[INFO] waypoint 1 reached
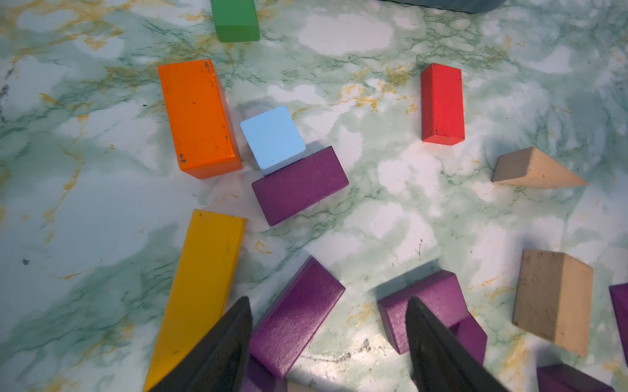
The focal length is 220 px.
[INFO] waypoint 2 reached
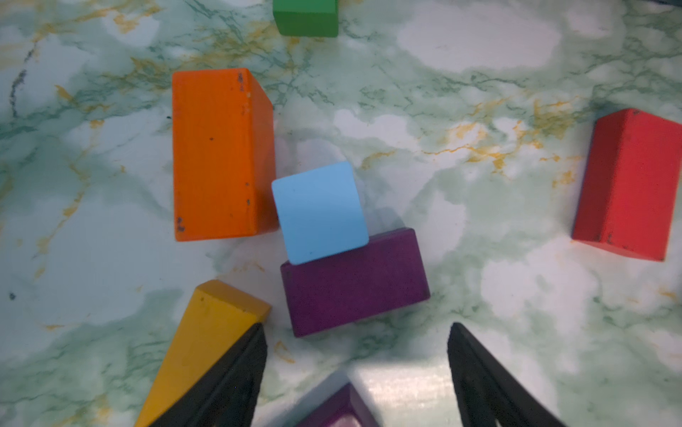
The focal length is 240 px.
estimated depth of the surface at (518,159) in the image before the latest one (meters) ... 0.180
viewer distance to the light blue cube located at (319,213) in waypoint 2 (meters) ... 0.089
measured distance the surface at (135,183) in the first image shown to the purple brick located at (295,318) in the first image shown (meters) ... 0.128
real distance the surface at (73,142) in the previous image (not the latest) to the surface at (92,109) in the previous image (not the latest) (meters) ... 0.022
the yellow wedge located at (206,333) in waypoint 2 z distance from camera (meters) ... 0.097
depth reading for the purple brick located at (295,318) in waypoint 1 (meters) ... 0.134
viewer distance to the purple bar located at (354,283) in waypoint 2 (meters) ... 0.102
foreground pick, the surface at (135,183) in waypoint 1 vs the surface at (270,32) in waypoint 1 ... surface at (135,183) in waypoint 1
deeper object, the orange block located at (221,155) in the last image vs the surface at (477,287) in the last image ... surface at (477,287) in the last image
